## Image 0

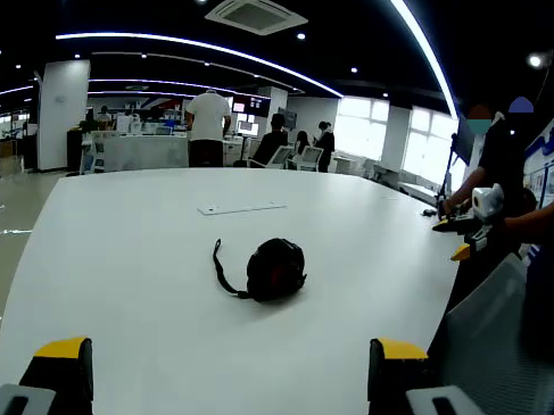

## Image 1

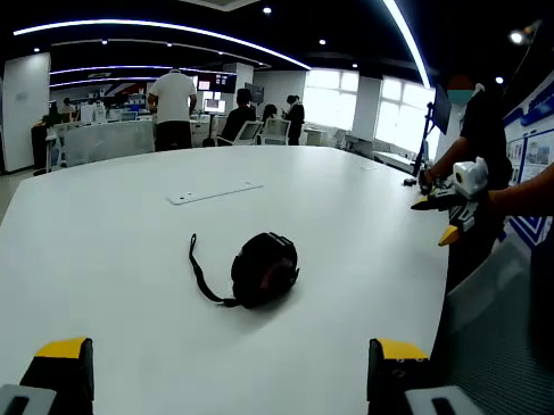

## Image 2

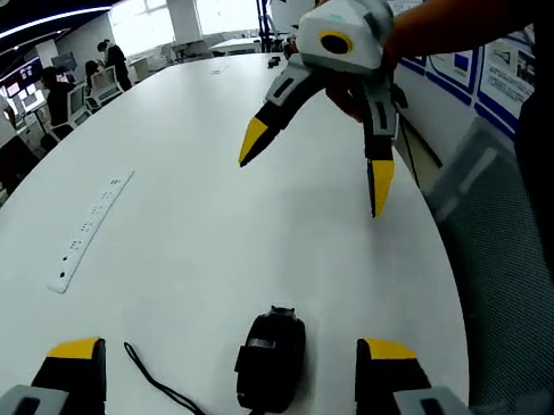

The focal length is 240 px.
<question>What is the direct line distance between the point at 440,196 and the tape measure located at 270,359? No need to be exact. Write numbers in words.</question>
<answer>forty centimetres</answer>
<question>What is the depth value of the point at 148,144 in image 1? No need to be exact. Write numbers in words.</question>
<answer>one hundred one centimetres</answer>
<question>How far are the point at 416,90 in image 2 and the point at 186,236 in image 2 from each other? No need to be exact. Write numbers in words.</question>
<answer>two hundred ninety-five centimetres</answer>
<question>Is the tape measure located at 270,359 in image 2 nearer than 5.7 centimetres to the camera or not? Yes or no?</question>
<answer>no</answer>
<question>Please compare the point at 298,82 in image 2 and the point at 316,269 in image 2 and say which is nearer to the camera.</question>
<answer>the point at 298,82 in image 2</answer>
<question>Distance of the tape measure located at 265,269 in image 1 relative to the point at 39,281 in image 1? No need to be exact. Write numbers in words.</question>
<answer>thirty-four centimetres</answer>
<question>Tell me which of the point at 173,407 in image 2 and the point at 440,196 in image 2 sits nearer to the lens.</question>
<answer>the point at 173,407 in image 2</answer>
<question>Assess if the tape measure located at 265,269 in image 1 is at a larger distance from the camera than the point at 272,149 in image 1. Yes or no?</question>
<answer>no</answer>
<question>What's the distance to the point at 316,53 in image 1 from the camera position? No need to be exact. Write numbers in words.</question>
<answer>five hundred thirty-two centimetres</answer>
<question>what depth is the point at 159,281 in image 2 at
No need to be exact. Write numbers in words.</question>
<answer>twenty-six centimetres</answer>
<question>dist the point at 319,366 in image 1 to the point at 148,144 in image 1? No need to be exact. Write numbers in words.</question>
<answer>one hundred fourteen centimetres</answer>
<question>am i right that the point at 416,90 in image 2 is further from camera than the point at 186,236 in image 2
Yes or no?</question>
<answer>yes</answer>
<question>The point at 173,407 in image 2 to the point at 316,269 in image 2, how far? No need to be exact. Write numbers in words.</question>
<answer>twenty-three centimetres</answer>
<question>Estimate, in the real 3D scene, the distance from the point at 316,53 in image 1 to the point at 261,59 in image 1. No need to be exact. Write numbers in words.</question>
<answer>one hundred eighty centimetres</answer>
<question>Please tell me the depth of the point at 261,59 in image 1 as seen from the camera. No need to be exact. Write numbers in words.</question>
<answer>six hundred twenty-six centimetres</answer>
